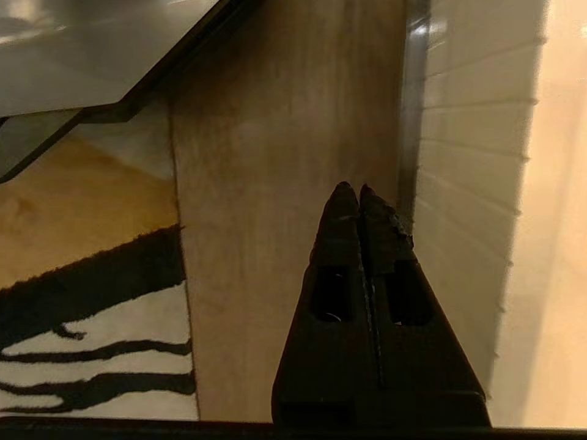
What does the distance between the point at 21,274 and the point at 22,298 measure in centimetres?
3.8

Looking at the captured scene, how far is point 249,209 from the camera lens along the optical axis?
56.6 centimetres

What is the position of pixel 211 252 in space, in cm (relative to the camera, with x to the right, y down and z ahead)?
(-11.8, 4.7, 58.1)

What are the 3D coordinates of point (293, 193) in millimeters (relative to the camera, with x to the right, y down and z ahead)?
(1, -38, 560)

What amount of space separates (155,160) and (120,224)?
10.6cm

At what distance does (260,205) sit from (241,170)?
0.182 ft

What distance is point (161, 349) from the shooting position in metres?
0.618

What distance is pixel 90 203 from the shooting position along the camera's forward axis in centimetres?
56.3

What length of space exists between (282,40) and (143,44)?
258 millimetres

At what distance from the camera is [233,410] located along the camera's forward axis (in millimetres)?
644

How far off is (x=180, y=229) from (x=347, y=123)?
279mm

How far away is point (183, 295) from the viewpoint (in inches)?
23.49

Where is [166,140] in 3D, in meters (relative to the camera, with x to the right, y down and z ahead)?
(-0.170, -0.107, 0.542)

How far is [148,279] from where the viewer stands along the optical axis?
1.937 feet

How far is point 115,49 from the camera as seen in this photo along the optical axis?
30.4 centimetres

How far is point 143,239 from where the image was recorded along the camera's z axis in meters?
0.576

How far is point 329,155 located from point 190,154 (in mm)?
191

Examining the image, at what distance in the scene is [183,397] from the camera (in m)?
0.637
